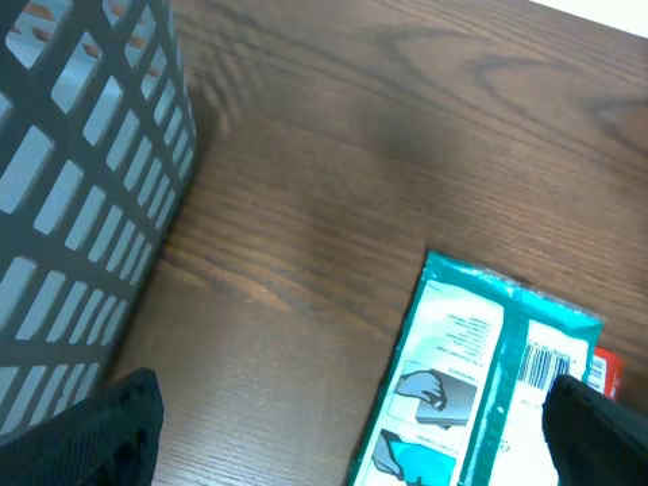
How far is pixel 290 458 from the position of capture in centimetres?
28.8

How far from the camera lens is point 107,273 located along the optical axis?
0.220 m

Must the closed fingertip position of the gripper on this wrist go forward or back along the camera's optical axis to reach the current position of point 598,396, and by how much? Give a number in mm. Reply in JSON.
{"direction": "back", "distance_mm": 18}

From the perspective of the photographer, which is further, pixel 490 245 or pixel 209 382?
pixel 490 245

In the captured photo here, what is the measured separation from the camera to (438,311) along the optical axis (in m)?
0.306

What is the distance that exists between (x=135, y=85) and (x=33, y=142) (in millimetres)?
62

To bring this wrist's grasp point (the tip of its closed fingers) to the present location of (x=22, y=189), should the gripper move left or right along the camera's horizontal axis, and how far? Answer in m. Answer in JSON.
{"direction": "left", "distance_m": 0.098}

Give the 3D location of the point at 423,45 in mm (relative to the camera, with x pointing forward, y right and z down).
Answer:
(388, 90, -178)

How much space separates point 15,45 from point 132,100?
6.5cm

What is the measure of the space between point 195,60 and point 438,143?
213 mm

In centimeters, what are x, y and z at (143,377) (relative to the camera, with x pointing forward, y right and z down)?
(9.1, -3.6, 2.7)

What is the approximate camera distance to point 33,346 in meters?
0.174

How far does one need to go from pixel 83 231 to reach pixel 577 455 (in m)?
0.183

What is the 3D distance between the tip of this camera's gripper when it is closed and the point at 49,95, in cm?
12.7

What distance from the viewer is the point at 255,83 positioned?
0.368 m

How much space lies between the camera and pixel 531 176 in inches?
13.96

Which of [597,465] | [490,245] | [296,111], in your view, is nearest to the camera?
[597,465]

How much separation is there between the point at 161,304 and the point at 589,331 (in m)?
0.307

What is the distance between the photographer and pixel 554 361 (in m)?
0.296

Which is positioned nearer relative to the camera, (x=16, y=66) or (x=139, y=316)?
(x=16, y=66)

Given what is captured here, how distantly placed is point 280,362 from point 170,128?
0.165 meters

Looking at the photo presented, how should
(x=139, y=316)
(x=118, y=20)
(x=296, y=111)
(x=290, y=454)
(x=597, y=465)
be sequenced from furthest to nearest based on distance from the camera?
1. (x=296, y=111)
2. (x=139, y=316)
3. (x=290, y=454)
4. (x=118, y=20)
5. (x=597, y=465)

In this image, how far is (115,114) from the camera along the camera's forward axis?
0.179 m

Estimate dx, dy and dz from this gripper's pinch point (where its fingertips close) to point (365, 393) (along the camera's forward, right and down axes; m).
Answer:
(0.206, 0.022, 0.070)

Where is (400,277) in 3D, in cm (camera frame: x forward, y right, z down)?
(32.5, 5.8, 2.6)

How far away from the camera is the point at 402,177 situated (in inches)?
13.75

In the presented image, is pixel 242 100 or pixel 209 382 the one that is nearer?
pixel 209 382
